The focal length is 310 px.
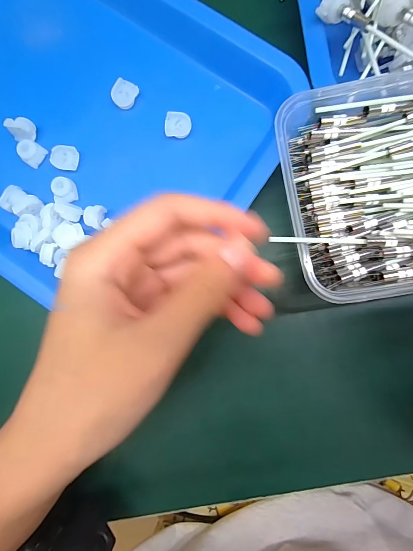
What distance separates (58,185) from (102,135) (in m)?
0.051

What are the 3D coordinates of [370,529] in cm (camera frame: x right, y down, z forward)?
(17.7, 27.4, 33.1)

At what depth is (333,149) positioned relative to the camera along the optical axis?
176 millimetres

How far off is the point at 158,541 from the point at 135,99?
41.7 cm

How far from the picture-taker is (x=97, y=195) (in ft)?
0.750

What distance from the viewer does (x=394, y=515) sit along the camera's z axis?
0.353m

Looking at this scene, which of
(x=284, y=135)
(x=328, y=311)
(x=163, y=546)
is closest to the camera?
(x=284, y=135)

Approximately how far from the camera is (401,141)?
0.171 m

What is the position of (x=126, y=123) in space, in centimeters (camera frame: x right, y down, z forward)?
(-6.0, -11.5, 23.2)

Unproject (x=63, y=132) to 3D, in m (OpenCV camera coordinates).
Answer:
(-0.108, -0.107, 0.231)

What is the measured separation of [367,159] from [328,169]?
22 mm

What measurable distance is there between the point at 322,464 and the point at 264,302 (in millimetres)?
140

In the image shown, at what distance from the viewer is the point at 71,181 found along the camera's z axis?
8.79 inches

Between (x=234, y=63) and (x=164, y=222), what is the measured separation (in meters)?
0.158

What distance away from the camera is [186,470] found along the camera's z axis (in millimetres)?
217

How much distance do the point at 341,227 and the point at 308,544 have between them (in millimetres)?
350

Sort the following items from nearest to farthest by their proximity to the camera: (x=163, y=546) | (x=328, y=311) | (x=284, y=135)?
(x=284, y=135) → (x=328, y=311) → (x=163, y=546)

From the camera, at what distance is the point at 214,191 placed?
220mm

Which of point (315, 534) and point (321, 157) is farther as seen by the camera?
point (315, 534)

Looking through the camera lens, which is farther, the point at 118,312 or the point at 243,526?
the point at 243,526

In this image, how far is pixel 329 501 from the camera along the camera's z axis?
34.2 centimetres

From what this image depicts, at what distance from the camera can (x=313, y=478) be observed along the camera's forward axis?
0.205 metres

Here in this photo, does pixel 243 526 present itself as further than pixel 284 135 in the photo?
Yes
